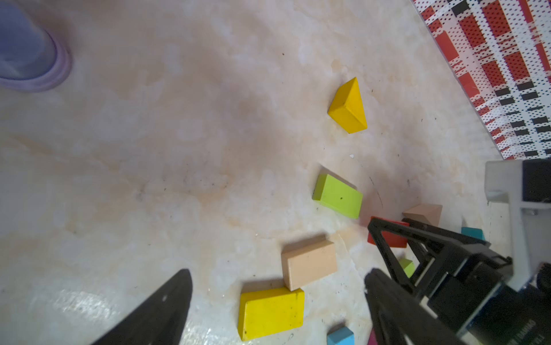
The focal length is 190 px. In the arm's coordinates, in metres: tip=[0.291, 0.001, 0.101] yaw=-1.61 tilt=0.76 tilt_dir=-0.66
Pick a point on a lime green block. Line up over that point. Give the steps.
Lime green block: at (335, 194)
Where the gripper would land: (230, 243)
Error right in the picture ≈ 0.112 m
Error up in the picture ≈ 0.040 m
Picture right, in the arm's axes = (cos(yaw), sin(yaw)) = (cos(-1.61), sin(-1.61)) = (-0.039, -0.999)
Picture up, in the arm's axes = (-sin(yaw), cos(yaw)) = (0.999, -0.039)
Move = error right × picture right + error up × picture up = 0.112 × (-0.039, -0.999) + 0.040 × (0.999, -0.039) = (0.036, -0.113) m
Goal = tip + move = (0.291, 0.001) + (0.036, -0.113) = (0.327, -0.112) m
Length of the move = √(0.036² + (-0.113)²) = 0.119 m
Lined up to begin with (within 0.02 m)? 0.119 ≥ 0.02, so no
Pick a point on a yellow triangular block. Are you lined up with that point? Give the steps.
Yellow triangular block: at (347, 113)
Where the gripper would land: (230, 243)
Error right in the picture ≈ 0.121 m
Error up in the picture ≈ 0.126 m
Picture right, in the arm's axes = (cos(yaw), sin(yaw)) = (cos(-1.61), sin(-1.61)) = (-0.039, -0.999)
Picture up, in the arm's axes = (-sin(yaw), cos(yaw)) = (0.999, -0.039)
Move = error right × picture right + error up × picture up = 0.121 × (-0.039, -0.999) + 0.126 × (0.999, -0.039) = (0.121, -0.126) m
Goal = tip + move = (0.291, 0.001) + (0.121, -0.126) = (0.412, -0.125) m
Length of the move = √(0.121² + (-0.126)²) = 0.175 m
Lined up (within 0.02 m)? 0.175 ≥ 0.02, so no
